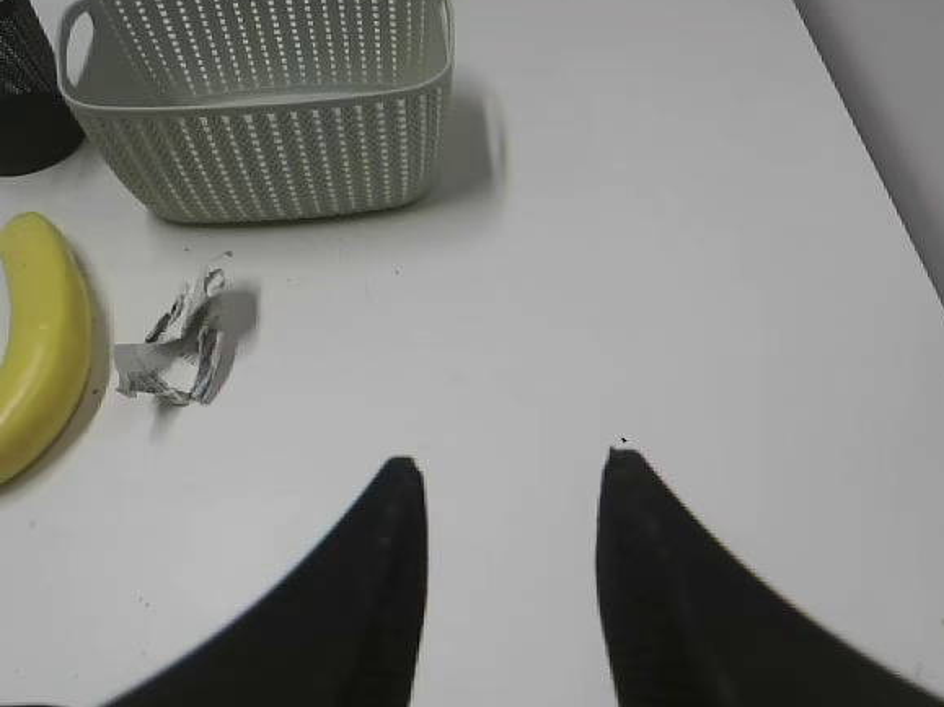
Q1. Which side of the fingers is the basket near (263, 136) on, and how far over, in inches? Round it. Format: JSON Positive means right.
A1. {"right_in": -5}

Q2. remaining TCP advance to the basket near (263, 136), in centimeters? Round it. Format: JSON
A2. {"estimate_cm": 32}

